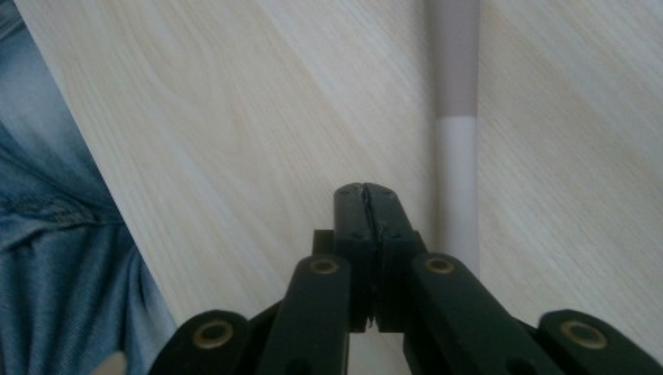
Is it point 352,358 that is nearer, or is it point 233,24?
point 352,358

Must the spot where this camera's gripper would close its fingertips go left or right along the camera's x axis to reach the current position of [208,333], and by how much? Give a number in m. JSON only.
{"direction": "left", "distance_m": 0.029}

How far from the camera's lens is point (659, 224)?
0.404ft

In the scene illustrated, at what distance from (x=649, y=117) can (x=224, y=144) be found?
0.172m

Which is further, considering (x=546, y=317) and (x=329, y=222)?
(x=329, y=222)

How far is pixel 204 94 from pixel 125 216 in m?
0.068

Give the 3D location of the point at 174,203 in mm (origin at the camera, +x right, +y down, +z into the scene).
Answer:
(-71, 8, 155)

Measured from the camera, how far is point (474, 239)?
0.426ft

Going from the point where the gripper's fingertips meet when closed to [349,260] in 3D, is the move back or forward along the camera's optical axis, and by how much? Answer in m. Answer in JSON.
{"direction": "back", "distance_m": 0.037}

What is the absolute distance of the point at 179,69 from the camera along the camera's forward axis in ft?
0.540

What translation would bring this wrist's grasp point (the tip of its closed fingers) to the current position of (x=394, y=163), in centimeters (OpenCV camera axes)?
(1.8, -1.6, 2.9)

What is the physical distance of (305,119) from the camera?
5.92 inches

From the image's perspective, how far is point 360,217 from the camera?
84mm

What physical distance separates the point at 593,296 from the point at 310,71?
5.63 inches

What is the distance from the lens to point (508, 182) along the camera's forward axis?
134 mm

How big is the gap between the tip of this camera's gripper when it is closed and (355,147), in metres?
0.040

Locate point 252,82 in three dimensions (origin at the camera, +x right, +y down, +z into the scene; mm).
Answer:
(-36, -49, 157)

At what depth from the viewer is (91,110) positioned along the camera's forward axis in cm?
17.0

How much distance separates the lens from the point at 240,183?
0.151 m

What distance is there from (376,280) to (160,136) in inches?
5.21

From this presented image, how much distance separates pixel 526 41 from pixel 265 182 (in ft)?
0.408

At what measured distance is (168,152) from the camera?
15.9 centimetres

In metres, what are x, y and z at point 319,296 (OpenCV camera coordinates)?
(-0.002, 0.020, 0.061)

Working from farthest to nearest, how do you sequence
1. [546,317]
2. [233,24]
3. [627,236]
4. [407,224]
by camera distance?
[233,24], [627,236], [407,224], [546,317]

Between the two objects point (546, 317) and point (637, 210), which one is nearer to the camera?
point (546, 317)

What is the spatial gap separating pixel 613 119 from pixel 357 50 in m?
0.105

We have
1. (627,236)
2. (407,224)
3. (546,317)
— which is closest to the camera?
(546,317)
